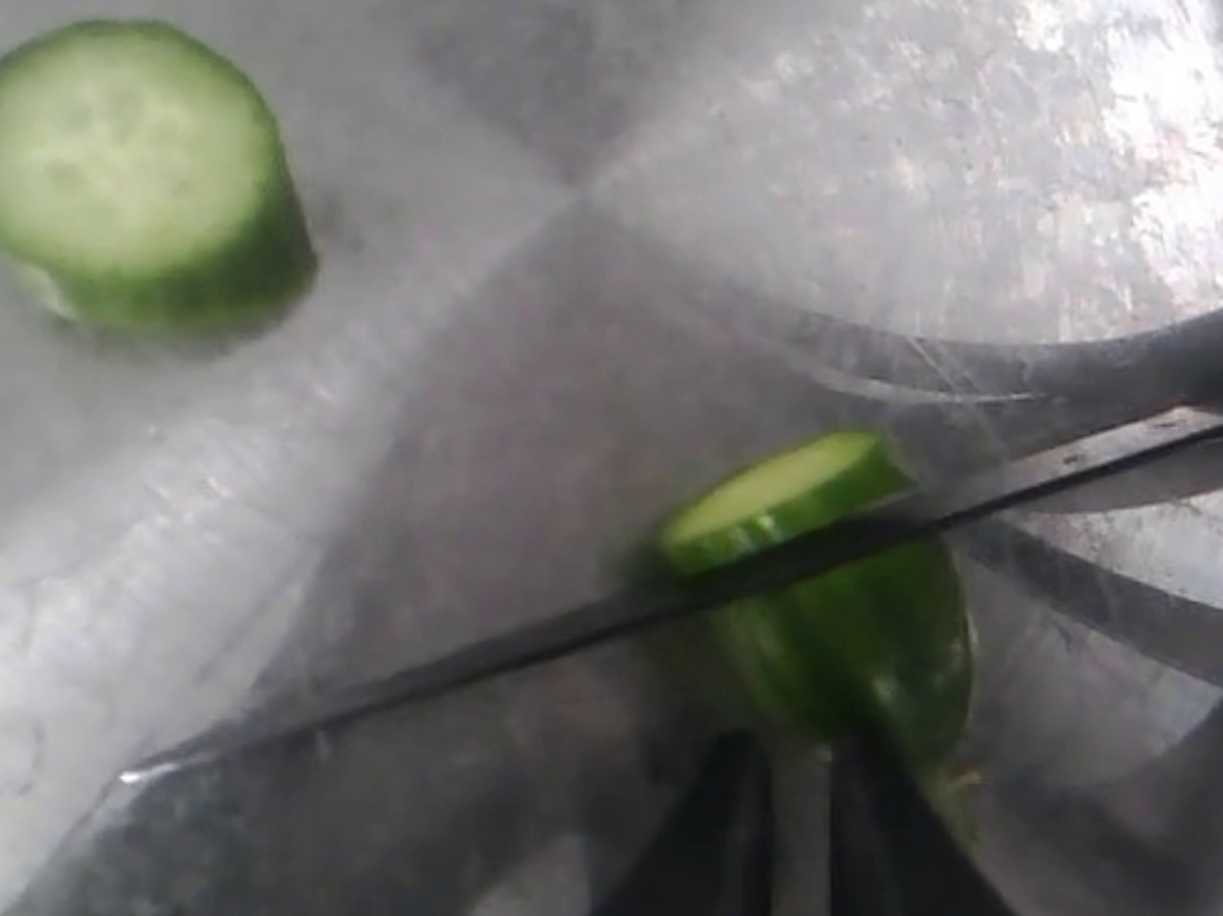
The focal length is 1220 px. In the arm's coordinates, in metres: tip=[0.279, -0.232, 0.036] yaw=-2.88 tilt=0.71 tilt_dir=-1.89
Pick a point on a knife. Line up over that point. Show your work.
Knife: at (742, 580)
Spot straight below the gripper: (781, 822)
Error right in the picture ~ -0.007 m
Error up in the picture ~ 0.023 m
Picture right, in the arm's axes = (cos(yaw), sin(yaw)) = (cos(-2.88), sin(-2.88)) = (-0.966, -0.259)
Picture up, in the arm's axes = (-sin(yaw), cos(yaw)) = (0.259, -0.966)
Move = error right * picture right + error up * picture up = -0.007 * (-0.966, -0.259) + 0.023 * (0.259, -0.966) = (0.013, -0.020) m
Goal = tip + move = (0.279, -0.232) + (0.013, -0.020) = (0.292, -0.252) m
Length of the move = sqrt(0.013**2 + (-0.020)**2) = 0.024 m
Already lined up (within 0.02 m)? 0.024 >= 0.02, so no
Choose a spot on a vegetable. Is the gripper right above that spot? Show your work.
Vegetable: at (854, 630)
Spot straight below the gripper: (781, 822)
Error right in the picture ~ 0.002 m
Error up in the picture ~ 0.018 m
Picture right, in the arm's axes = (cos(yaw), sin(yaw)) = (cos(-2.88), sin(-2.88)) = (-0.966, -0.259)
Picture up, in the arm's axes = (-sin(yaw), cos(yaw)) = (0.259, -0.966)
Move = error right * picture right + error up * picture up = 0.002 * (-0.966, -0.259) + 0.018 * (0.259, -0.966) = (0.003, -0.018) m
Goal = tip + move = (0.279, -0.232) + (0.003, -0.018) = (0.282, -0.250) m
Length of the move = sqrt(0.003**2 + (-0.018)**2) = 0.018 m
Lined up (within 0.02 m)? 0.018 < 0.02, so yes
